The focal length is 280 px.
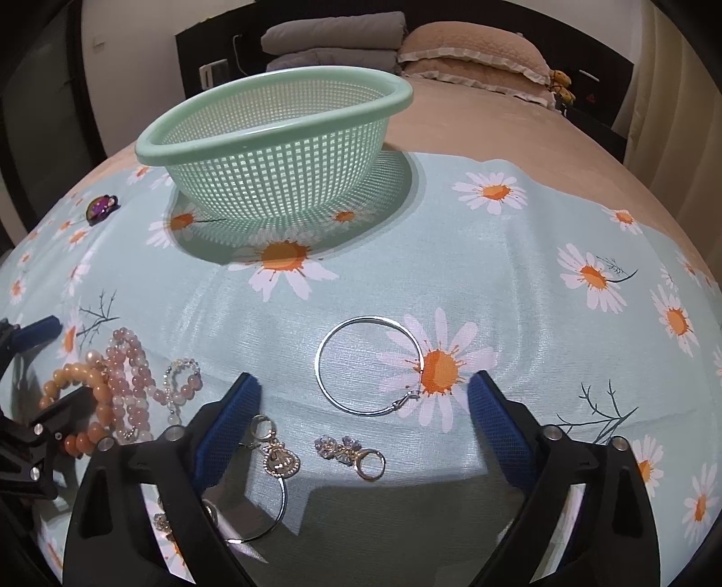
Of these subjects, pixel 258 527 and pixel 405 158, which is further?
pixel 405 158

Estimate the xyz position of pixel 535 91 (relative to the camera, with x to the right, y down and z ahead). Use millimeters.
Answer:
(717, -851, 716)

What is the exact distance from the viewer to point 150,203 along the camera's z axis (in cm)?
19.5

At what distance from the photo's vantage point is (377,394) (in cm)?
10.6

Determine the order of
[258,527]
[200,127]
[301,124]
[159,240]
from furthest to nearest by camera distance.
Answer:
1. [200,127]
2. [159,240]
3. [301,124]
4. [258,527]

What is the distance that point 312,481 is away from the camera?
86mm

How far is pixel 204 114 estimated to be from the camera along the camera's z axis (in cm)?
19.0

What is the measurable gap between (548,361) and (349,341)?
9.6 cm

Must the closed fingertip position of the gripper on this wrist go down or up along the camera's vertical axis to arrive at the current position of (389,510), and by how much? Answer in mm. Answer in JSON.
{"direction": "down", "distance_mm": 39}

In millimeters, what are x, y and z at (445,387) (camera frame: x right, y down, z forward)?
(35, 36, 106)

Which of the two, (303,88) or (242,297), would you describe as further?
(303,88)

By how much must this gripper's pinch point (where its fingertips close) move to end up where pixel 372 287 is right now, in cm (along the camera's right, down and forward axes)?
(0.5, -4.3, 0.9)

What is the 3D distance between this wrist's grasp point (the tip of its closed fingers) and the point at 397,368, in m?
0.024

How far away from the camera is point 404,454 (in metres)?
0.092

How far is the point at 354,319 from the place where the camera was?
4.98 inches

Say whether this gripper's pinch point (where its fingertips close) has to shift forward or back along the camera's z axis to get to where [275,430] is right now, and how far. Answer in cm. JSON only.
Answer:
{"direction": "back", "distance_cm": 3.2}

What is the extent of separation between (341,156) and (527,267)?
12.4 centimetres

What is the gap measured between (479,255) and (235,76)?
187.9 centimetres

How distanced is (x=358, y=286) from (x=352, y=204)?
76 millimetres

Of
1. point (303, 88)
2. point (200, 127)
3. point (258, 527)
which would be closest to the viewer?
point (258, 527)

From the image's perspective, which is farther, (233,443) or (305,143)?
(305,143)

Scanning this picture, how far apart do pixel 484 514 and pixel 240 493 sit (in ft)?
0.307

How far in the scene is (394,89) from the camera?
6.21 inches

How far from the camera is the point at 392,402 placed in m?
0.104

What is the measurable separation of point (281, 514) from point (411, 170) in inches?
9.51

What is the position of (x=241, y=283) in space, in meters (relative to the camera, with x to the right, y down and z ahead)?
(-0.064, -0.009, 0.140)

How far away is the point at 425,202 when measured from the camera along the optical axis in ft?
0.598
